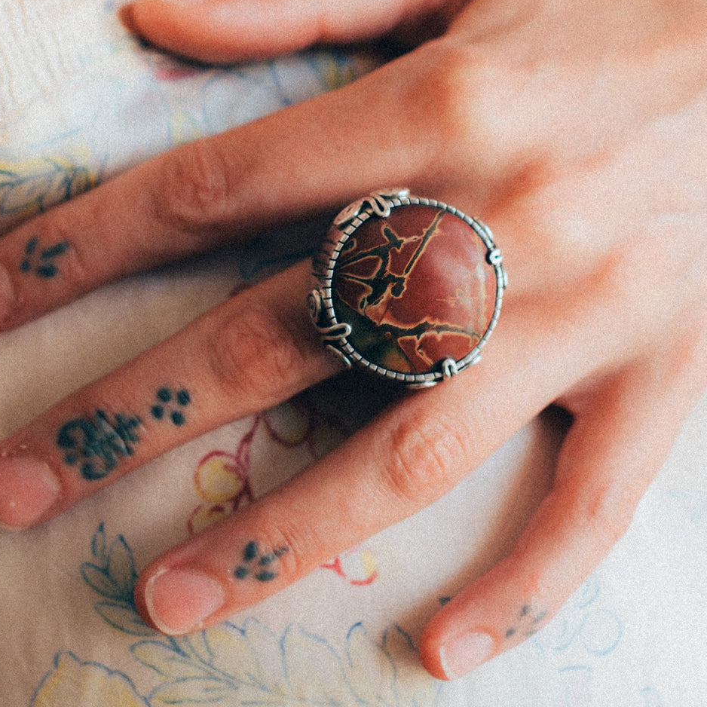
d(the ring bezel near 326,277, pixel 414,88) - 0.04 m
range offset pixel 632,36 behind the silver ring near 406,288 - 0.04 m
how much farther pixel 659,29 is than pixel 469,426 - 0.03 m
true distance pixel 632,36 to the silver ring near 406,288 - 0.08 m
estimated depth of the ring bezel - 0.14 m
depth of pixel 414,88 - 0.16 m
spatial distance pixel 469,426 to pixel 659,29 - 0.09 m
